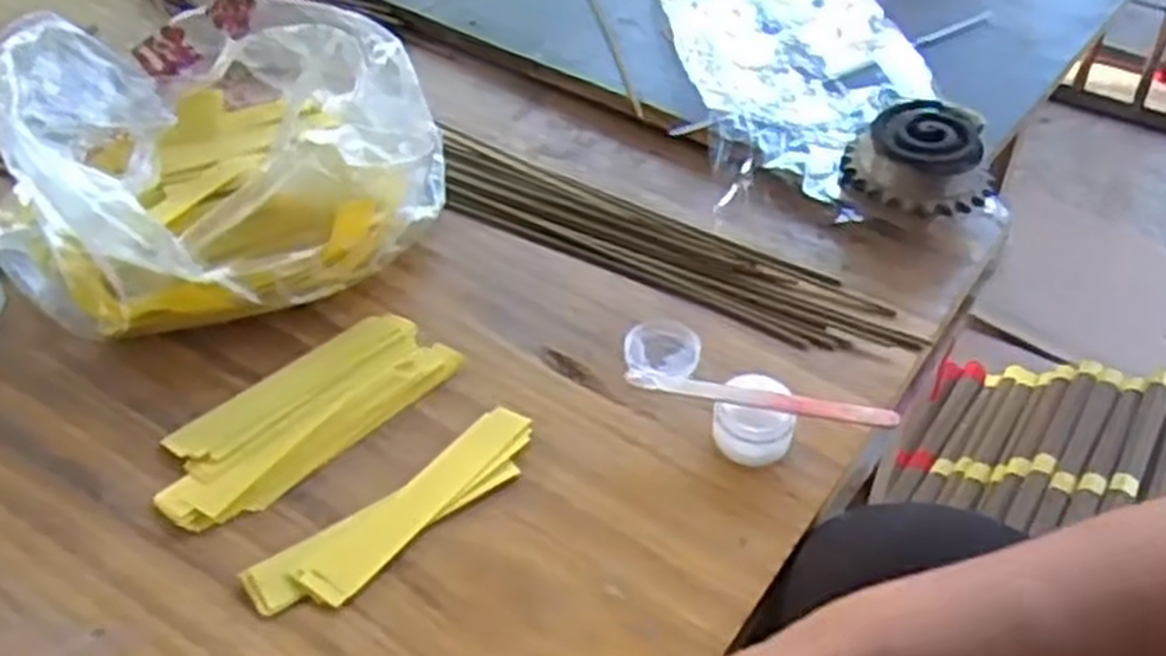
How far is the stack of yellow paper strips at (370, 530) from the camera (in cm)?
42.9
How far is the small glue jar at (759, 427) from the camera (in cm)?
46.7
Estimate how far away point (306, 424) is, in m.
0.46
